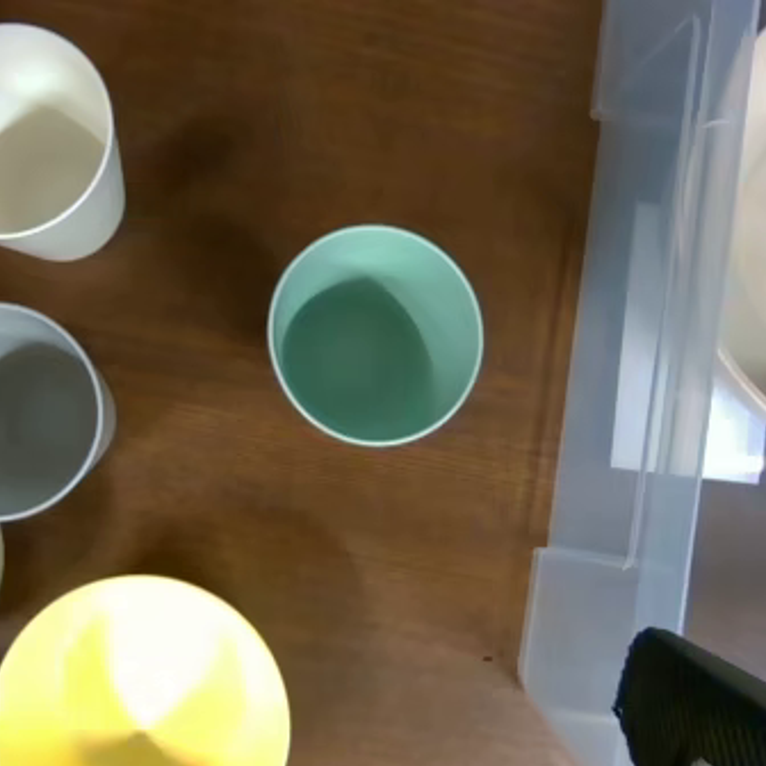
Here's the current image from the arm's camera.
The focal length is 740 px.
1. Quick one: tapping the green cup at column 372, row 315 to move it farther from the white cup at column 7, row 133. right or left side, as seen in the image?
Left
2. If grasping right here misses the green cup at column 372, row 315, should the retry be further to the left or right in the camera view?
Right
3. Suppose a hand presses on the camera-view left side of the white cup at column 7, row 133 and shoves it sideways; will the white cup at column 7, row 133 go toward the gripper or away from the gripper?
Toward the gripper
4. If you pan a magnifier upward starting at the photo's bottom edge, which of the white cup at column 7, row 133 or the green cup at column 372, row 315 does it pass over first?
The green cup
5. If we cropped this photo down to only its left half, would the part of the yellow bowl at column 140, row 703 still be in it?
Yes
